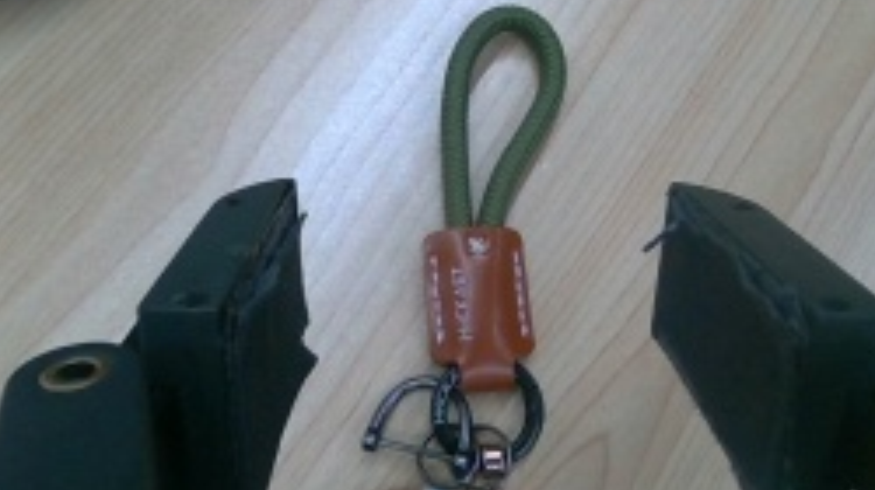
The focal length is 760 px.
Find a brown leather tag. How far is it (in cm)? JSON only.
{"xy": [481, 341], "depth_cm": 18.3}
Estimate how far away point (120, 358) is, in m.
0.077
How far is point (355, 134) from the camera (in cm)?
20.6
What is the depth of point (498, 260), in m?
0.187
